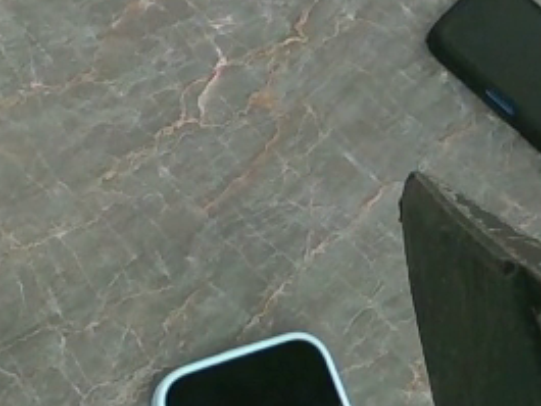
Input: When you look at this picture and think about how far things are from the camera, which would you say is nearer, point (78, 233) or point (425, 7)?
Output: Point (78, 233).
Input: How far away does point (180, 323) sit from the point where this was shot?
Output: Approx. 33.5 centimeters.
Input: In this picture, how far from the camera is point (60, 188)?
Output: Approx. 34.1 centimeters.
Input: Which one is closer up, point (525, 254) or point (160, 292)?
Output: Point (525, 254).
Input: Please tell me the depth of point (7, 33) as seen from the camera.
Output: Approx. 36.0 centimeters.
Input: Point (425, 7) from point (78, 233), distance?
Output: Approx. 23.6 centimeters.
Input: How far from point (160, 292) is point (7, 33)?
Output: Approx. 14.1 centimeters.
